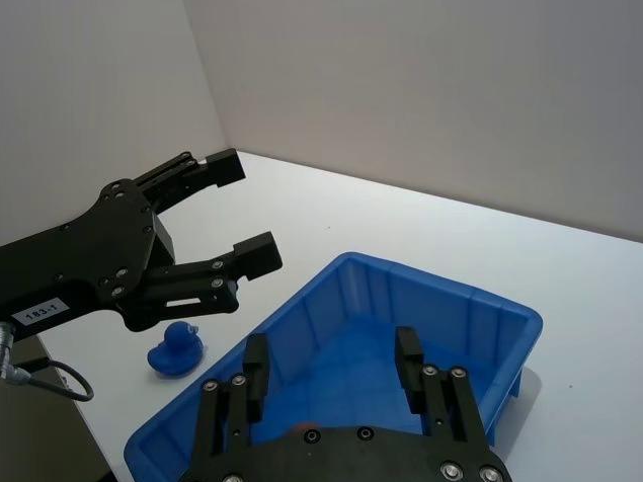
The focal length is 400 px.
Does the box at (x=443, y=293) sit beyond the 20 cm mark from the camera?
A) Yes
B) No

A

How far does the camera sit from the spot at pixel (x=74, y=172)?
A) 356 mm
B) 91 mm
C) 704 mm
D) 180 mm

C

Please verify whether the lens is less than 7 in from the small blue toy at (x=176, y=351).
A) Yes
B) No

B

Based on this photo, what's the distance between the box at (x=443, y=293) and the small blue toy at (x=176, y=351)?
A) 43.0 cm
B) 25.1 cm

B

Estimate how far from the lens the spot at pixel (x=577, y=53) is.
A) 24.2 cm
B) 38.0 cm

B

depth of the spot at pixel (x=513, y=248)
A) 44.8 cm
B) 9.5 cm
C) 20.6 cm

A

